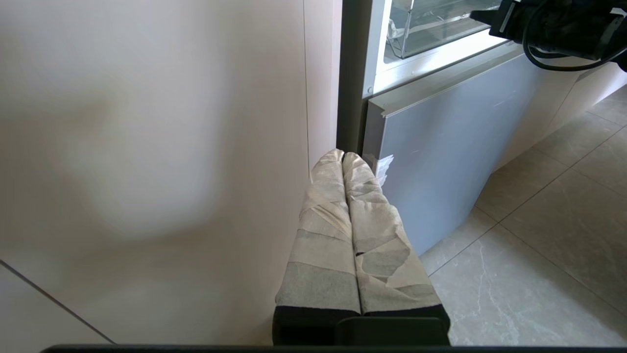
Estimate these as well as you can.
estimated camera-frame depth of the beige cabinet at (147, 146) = 42 cm
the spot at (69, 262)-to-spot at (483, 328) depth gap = 62 cm
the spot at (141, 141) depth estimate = 41 cm
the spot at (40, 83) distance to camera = 32 cm
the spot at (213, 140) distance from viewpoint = 48 cm
